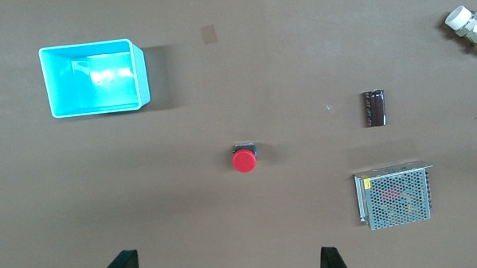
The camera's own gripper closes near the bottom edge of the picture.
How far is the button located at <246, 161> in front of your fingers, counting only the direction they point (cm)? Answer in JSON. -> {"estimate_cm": 33.2}
